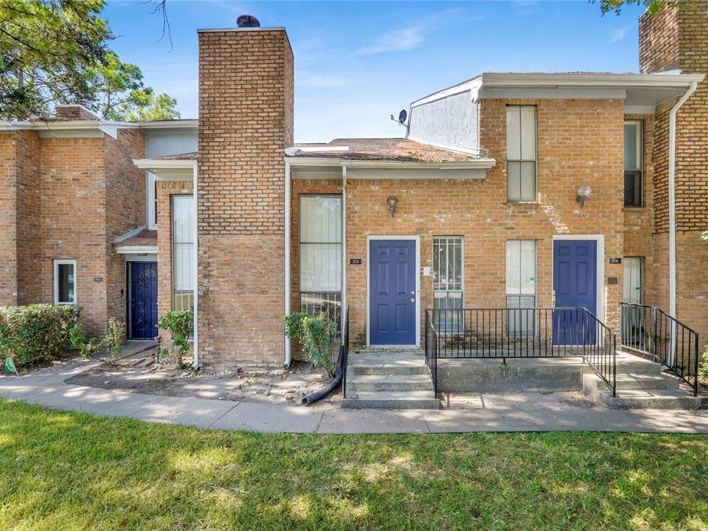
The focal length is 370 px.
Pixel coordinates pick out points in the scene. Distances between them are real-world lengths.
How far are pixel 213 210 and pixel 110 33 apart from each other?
3.82 meters

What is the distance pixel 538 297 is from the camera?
23.6ft

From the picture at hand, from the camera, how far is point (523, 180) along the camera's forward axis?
290 inches

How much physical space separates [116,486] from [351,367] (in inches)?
140

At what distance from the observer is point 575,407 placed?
219 inches

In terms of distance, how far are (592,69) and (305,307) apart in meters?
7.51

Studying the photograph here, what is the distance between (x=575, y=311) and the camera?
716cm

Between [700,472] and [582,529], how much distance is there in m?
1.90

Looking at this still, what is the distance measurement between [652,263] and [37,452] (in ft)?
34.7

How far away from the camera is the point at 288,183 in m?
7.22

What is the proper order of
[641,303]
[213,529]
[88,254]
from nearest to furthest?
[213,529]
[641,303]
[88,254]

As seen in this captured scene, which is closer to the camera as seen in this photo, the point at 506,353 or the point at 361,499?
the point at 361,499

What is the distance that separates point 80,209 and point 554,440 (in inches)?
448

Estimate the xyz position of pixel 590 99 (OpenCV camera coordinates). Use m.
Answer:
(4.60, -3.23, 7.11)

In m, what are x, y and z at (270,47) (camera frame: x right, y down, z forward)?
(-1.63, -4.25, 7.16)

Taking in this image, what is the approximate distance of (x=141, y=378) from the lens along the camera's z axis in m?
6.75

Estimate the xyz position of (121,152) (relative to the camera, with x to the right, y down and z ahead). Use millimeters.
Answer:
(-6368, -3090, 10070)

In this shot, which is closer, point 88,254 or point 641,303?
point 641,303

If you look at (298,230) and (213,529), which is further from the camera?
(298,230)

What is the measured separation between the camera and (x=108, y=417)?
496cm

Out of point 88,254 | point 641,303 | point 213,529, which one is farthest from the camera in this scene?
point 88,254

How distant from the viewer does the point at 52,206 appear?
9567 mm

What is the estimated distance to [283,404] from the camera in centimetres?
553
